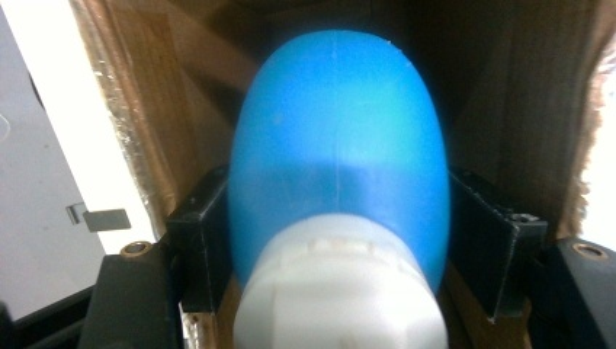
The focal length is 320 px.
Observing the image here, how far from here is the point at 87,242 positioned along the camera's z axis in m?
1.13

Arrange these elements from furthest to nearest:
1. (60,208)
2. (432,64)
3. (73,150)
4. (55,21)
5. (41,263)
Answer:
(41,263) > (60,208) > (73,150) > (55,21) > (432,64)

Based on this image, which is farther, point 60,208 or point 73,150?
point 60,208

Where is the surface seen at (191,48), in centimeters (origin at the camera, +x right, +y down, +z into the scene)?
(-3.5, -3.8, 9.4)

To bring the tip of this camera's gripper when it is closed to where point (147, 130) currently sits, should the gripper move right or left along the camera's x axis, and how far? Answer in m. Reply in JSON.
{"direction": "left", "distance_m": 0.046}

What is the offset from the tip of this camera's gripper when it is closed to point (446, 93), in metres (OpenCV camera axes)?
(0.049, -0.042, 0.020)

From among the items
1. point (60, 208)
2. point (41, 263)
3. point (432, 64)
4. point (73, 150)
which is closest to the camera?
point (432, 64)

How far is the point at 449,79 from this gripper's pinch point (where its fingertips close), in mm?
70

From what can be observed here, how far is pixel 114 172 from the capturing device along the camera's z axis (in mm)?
279

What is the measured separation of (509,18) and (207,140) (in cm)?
9.0

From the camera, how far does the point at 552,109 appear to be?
70 mm

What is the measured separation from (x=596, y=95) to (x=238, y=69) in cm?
11.8

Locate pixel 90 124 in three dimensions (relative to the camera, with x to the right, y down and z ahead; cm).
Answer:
(-18.4, -4.3, 26.5)

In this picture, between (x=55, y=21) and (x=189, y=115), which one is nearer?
(x=189, y=115)

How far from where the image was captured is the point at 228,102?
0.396ft

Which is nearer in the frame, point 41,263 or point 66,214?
point 66,214

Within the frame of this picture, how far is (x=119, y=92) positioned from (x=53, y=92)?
0.867 ft

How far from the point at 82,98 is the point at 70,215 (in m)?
0.14

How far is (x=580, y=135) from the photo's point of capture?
64mm

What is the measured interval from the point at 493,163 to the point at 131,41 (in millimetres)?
95

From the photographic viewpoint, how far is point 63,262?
3.857 ft

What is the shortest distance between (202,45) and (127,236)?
0.27 m

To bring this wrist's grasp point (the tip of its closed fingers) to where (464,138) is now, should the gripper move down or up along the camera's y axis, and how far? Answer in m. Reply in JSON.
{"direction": "up", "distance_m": 0.020}

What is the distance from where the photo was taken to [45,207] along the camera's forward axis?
1098mm

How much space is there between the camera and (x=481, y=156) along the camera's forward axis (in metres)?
0.10

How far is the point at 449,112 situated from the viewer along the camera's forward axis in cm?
13.0

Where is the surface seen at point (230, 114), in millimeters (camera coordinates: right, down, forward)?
(-28, -22, 115)
